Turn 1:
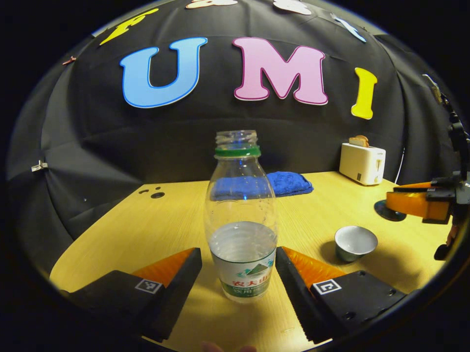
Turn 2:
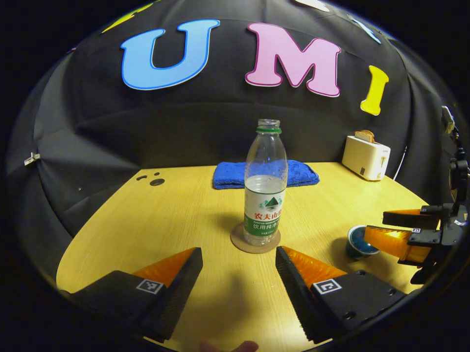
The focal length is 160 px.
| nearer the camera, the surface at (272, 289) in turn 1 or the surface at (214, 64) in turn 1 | The surface at (272, 289) in turn 1. |
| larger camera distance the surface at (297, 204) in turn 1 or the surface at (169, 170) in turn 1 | The surface at (169, 170) in turn 1. |
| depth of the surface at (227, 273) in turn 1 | 11.4 cm. |
